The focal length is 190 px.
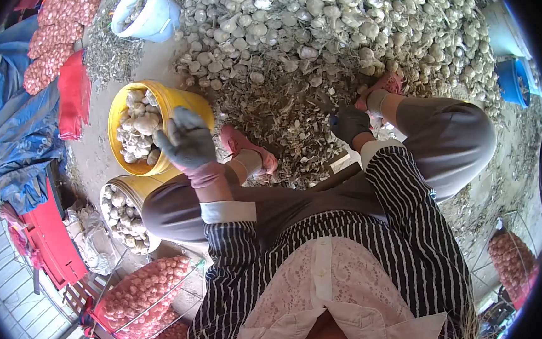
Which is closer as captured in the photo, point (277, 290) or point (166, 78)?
point (277, 290)

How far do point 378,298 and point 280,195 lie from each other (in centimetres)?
36.3

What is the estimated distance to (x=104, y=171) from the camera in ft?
3.14

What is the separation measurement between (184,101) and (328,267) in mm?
570

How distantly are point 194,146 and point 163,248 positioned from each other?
3.428ft

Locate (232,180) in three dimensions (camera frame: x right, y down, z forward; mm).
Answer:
(-116, 33, 574)

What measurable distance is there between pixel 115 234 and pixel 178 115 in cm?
54.9

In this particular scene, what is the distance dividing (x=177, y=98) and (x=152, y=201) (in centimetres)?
30.4

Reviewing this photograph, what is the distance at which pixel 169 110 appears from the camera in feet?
1.43

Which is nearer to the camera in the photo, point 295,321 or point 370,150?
point 295,321

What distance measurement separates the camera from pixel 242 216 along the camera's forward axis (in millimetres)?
380

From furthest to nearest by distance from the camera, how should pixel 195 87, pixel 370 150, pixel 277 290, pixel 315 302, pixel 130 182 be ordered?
pixel 195 87 → pixel 130 182 → pixel 370 150 → pixel 277 290 → pixel 315 302

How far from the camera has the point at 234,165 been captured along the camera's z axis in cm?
60.3

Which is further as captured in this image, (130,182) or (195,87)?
(195,87)

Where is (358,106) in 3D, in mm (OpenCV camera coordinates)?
(299, -213, 581)

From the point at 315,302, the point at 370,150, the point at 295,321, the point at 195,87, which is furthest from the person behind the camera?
the point at 195,87

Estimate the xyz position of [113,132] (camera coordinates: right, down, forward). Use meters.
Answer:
(-0.538, -0.128, 0.490)

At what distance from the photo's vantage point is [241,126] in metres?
0.69

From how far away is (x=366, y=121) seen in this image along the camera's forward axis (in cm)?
45.2

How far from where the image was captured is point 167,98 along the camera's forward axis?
440 mm

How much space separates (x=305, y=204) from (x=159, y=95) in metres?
0.47

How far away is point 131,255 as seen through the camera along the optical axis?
1.14m

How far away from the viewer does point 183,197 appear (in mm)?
399
